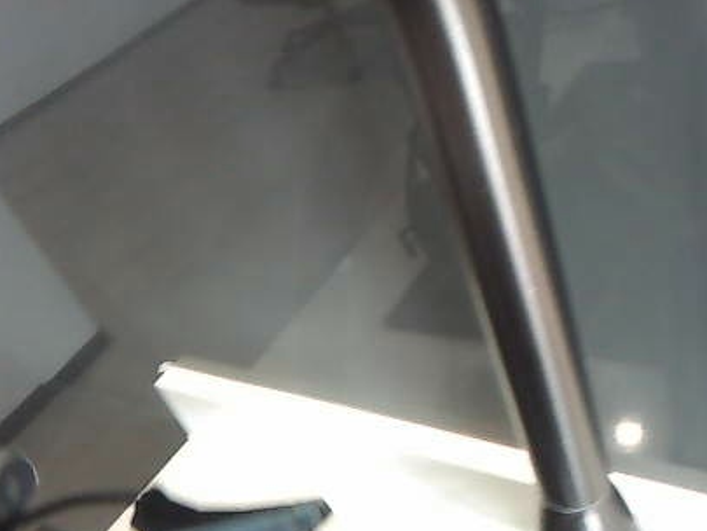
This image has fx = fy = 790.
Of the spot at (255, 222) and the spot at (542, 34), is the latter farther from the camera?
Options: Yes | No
No
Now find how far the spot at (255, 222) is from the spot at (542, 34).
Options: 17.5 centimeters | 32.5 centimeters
17.5 centimeters
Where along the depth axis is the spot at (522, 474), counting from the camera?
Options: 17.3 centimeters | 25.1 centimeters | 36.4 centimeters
36.4 centimeters
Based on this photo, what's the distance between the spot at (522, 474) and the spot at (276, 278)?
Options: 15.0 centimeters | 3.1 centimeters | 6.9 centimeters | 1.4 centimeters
15.0 centimeters
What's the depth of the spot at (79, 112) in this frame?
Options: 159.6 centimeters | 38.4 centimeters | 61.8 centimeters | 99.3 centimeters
38.4 centimeters
